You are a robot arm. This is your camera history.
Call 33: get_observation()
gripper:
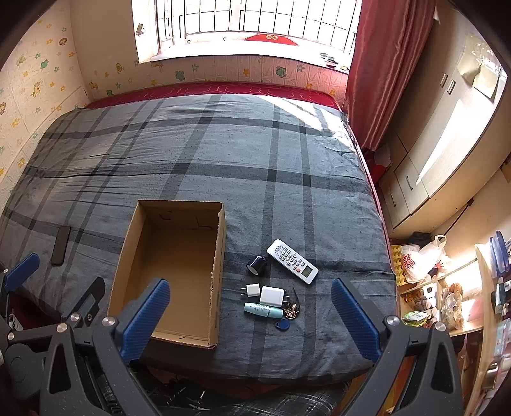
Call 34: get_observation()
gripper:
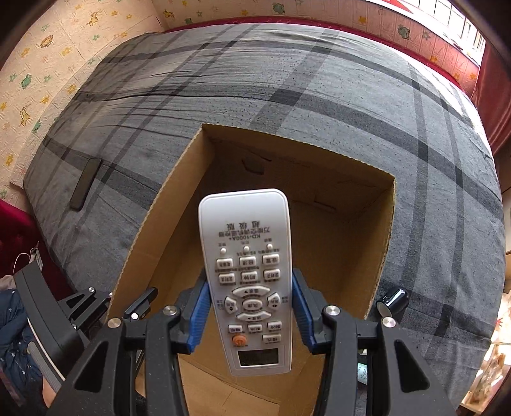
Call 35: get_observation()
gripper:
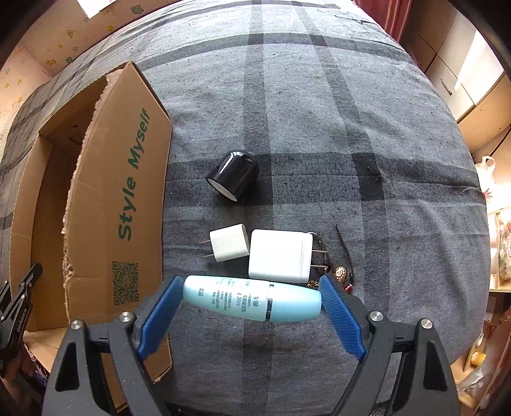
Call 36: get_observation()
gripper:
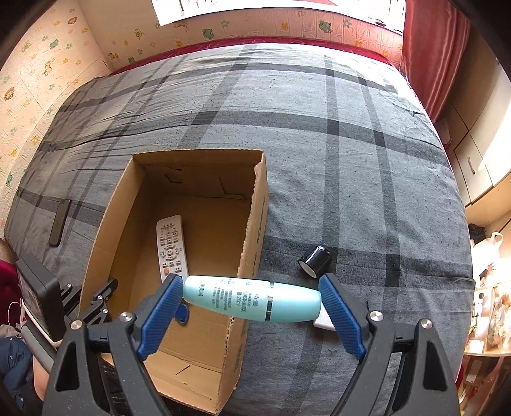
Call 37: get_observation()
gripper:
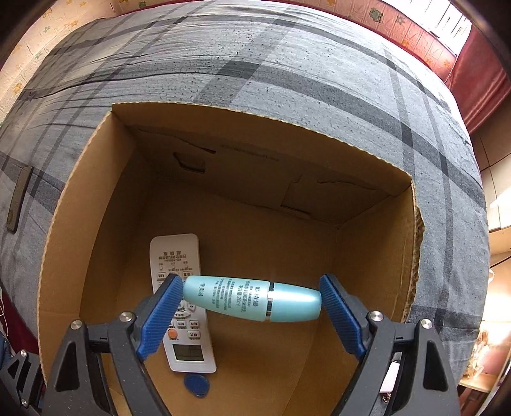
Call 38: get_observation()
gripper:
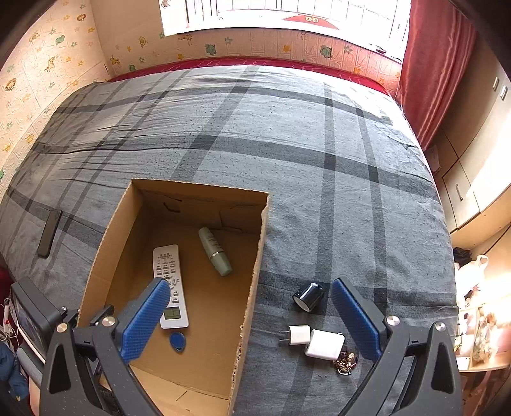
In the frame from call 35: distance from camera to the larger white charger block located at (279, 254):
0.154 m
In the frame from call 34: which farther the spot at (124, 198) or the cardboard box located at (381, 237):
the spot at (124, 198)
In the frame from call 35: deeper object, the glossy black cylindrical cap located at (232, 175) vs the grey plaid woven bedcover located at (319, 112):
the grey plaid woven bedcover
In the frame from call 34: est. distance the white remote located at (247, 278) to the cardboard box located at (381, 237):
0.127 m
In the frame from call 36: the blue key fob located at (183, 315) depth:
0.259 m
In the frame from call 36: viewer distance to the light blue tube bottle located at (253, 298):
0.108 m
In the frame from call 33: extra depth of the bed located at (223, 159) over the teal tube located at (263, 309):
0.249 m
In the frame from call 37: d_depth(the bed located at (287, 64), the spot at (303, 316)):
0.154 m
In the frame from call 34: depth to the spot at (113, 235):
0.304 m
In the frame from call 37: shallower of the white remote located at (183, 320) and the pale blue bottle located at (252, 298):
the pale blue bottle
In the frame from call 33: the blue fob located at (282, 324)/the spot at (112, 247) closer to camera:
the blue fob located at (282, 324)
